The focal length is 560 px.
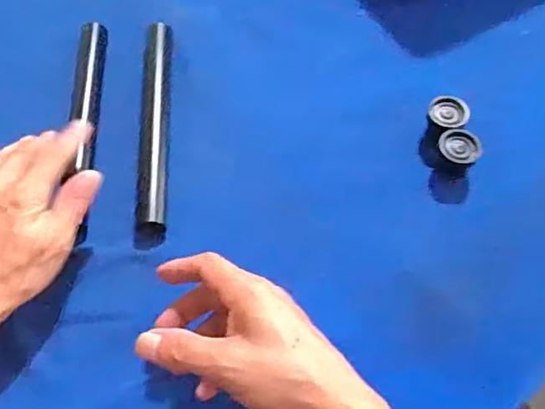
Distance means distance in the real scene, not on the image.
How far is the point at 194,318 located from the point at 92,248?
125mm

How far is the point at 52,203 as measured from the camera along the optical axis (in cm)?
41.7

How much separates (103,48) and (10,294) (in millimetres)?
274

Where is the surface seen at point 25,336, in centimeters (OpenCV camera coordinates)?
(-18.6, 9.9, 43.5)

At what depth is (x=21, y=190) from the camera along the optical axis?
40.5cm

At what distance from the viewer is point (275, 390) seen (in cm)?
31.4

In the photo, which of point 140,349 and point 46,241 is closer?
point 140,349

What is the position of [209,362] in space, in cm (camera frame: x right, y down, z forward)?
(-3.6, 9.0, 32.3)

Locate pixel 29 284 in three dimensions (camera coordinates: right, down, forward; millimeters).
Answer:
(-168, 55, 399)

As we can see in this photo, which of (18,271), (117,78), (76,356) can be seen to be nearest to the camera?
(18,271)

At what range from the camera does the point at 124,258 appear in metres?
0.466

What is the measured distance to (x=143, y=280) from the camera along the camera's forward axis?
0.462m

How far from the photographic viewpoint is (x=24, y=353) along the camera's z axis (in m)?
0.431

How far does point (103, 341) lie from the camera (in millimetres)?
443

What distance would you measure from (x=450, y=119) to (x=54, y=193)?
0.329 metres

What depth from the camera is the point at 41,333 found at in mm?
438

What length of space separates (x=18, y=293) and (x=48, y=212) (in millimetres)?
59

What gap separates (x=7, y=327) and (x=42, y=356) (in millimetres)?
34

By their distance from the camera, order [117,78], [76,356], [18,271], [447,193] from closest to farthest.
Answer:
[18,271]
[76,356]
[447,193]
[117,78]

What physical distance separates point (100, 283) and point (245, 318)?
0.176 meters

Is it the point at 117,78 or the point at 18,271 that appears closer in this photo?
the point at 18,271

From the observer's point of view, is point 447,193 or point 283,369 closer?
point 283,369

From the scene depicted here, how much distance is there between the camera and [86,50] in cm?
54.6
